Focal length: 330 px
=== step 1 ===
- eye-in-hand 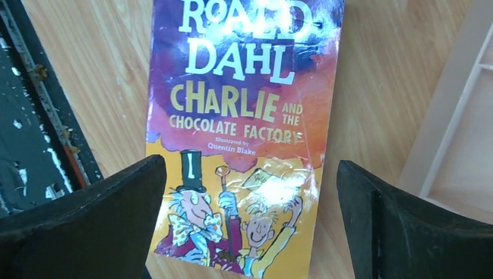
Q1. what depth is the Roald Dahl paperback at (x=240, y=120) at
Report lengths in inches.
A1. 8.7

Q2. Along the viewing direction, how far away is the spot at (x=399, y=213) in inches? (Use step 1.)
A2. 3.2

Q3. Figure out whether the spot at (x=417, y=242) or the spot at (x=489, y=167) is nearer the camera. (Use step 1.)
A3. spot at (x=417, y=242)

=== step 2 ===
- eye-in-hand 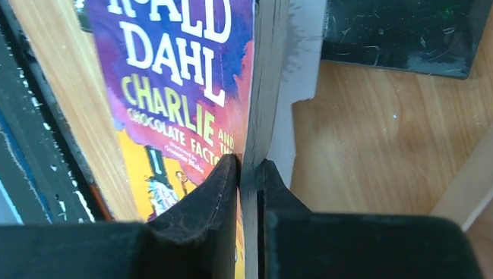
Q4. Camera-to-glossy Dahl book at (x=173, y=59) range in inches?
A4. 6.1

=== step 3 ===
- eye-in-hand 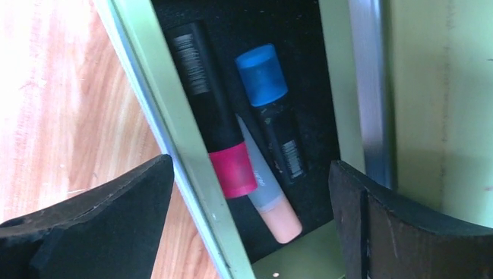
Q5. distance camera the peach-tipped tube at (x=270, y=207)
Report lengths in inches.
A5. 9.6

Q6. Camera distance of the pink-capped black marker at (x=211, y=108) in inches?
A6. 7.1

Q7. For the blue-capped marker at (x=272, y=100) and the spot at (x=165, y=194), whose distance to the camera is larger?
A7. blue-capped marker at (x=272, y=100)

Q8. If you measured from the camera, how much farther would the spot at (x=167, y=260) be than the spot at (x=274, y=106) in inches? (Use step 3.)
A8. 2.4

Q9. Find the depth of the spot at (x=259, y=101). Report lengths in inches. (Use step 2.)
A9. 5.0

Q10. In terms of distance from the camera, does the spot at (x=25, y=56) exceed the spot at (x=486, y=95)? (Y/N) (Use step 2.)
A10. Y

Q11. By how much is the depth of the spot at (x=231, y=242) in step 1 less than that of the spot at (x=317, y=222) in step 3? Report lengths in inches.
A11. 2.2

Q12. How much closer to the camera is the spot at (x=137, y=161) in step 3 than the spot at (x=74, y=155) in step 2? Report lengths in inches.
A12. 3.7

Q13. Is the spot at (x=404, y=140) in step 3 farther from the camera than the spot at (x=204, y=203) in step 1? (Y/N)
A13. N

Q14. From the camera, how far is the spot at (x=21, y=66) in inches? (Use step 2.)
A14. 11.7

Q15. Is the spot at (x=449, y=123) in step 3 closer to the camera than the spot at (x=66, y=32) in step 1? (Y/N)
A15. Y

